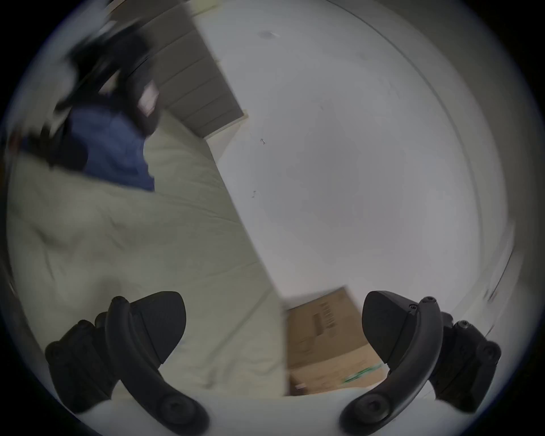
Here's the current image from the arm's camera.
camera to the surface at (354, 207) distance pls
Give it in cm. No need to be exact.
About 103 cm from the camera.
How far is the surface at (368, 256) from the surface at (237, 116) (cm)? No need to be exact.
roughly 142 cm
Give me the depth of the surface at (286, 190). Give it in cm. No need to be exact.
Roughly 109 cm from the viewpoint.
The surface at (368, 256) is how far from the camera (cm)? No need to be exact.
About 104 cm.
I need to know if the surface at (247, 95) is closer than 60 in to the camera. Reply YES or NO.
YES.
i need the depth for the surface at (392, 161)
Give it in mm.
Looks like 941 mm.
